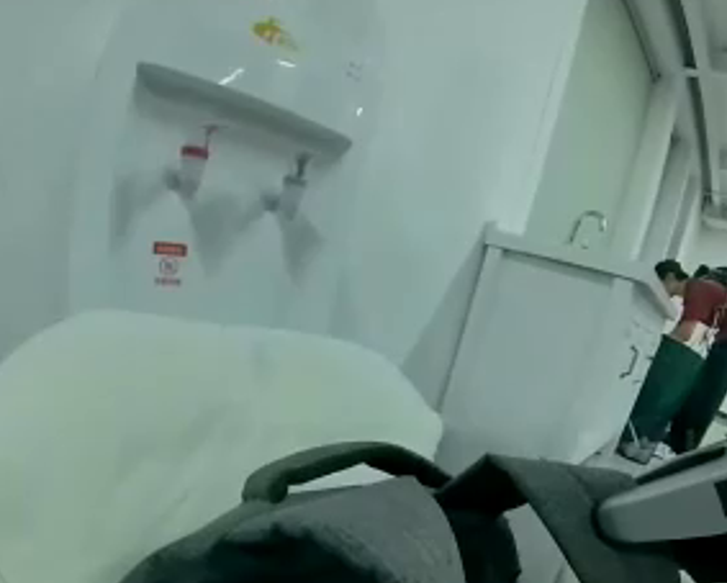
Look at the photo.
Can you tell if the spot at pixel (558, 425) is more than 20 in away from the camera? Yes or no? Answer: Yes
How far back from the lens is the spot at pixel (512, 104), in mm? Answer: Around 1152 mm.
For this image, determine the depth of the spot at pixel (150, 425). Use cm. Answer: About 25.6 cm from the camera.
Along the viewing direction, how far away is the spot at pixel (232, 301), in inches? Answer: I'd estimate 18.2 in.
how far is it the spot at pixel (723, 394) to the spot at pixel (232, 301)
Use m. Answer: Around 2.366 m, point to point.
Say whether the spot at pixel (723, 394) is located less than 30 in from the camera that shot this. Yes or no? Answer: No
